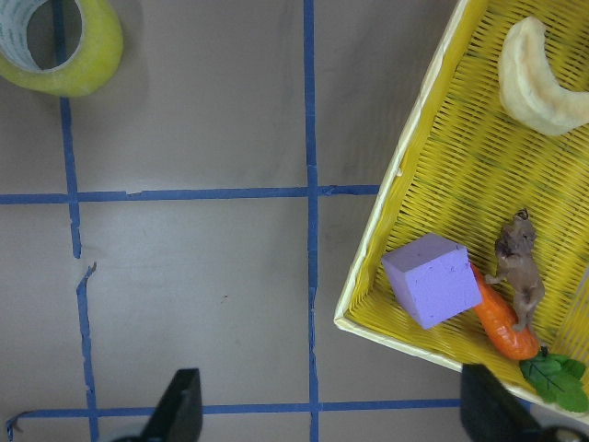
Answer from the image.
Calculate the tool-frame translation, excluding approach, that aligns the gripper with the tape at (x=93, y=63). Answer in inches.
left 7.7 / up 6.9
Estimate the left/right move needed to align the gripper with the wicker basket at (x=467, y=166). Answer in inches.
right 6.2
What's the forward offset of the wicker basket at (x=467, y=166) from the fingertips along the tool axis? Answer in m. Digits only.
0.282
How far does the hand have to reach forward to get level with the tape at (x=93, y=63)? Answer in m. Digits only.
0.238
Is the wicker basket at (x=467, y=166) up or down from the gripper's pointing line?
up
